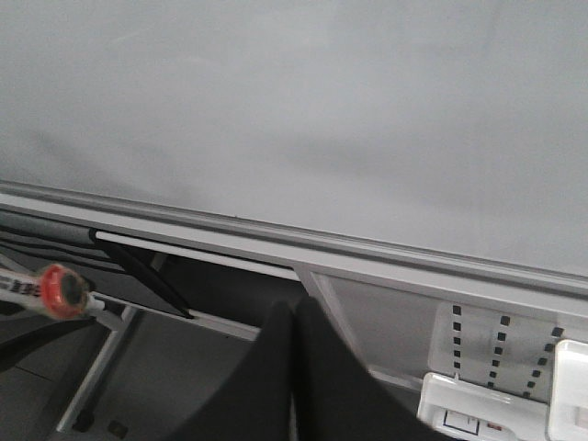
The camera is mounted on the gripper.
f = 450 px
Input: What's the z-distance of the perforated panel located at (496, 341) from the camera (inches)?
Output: 17.2
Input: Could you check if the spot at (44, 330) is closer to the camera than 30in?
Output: Yep.
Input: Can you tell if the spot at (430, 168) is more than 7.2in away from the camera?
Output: Yep.
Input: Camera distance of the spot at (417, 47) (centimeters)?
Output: 19.1
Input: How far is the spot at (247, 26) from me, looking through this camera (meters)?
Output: 0.213
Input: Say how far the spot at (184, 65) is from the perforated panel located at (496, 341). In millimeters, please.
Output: 378
